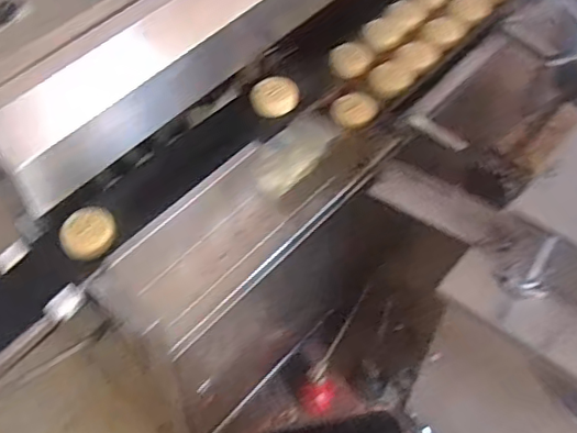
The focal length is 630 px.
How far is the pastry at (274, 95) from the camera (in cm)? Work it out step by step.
Edge pixels: (249, 97), (300, 97)
True size ≈ 8.7 cm
Apparent size = 300 - 249 = 51 px
Distance = focal length × true size / apparent size = 630 × 8.7 / 51 = 107.5 cm
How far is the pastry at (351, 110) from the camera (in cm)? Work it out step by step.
Edge pixels: (329, 110), (379, 110)
True size ≈ 9.0 cm
Apparent size = 379 - 329 = 50 px
Distance = focal length × true size / apparent size = 630 × 9.0 / 50 = 113.4 cm
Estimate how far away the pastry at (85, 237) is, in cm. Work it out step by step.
Edge pixels: (59, 233), (117, 233)
True size ≈ 8.4 cm
Apparent size = 117 - 59 = 58 px
Distance = focal length × true size / apparent size = 630 × 8.4 / 58 = 91.2 cm
